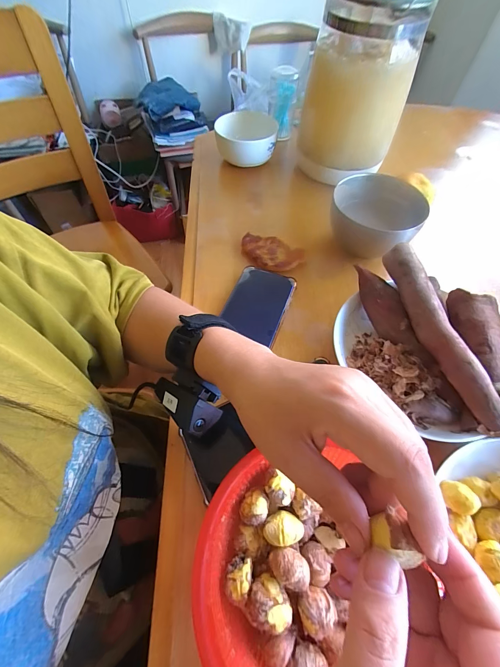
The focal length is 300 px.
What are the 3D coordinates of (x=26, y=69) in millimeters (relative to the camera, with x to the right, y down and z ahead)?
(-503, -595, 667)

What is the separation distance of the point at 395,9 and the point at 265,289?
331mm

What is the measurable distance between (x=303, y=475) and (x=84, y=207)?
1534mm

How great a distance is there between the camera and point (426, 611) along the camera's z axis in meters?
0.143

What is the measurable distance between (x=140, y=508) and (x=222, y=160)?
1.806 ft

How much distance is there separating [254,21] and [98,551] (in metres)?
1.722

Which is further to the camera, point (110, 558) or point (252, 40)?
point (252, 40)

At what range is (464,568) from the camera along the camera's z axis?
128mm

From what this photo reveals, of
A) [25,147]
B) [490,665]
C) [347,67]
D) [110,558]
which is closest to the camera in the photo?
[490,665]

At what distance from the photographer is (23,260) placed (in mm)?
199

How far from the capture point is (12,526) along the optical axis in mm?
178

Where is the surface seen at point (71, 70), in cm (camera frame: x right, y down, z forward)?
(-75.6, -111.8, 125.5)

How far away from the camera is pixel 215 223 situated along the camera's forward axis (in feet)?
1.480

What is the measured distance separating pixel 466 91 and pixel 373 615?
161.8 cm

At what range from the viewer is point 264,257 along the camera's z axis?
1.298ft

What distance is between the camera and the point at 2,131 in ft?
2.273

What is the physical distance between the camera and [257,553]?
0.216m

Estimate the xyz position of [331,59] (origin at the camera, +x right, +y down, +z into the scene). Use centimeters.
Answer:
(10.9, -36.7, 39.5)

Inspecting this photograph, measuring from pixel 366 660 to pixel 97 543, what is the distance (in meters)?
0.197

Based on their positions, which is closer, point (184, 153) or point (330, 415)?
point (330, 415)

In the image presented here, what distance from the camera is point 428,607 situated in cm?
14.4

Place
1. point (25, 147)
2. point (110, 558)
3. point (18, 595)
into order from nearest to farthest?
point (18, 595), point (110, 558), point (25, 147)
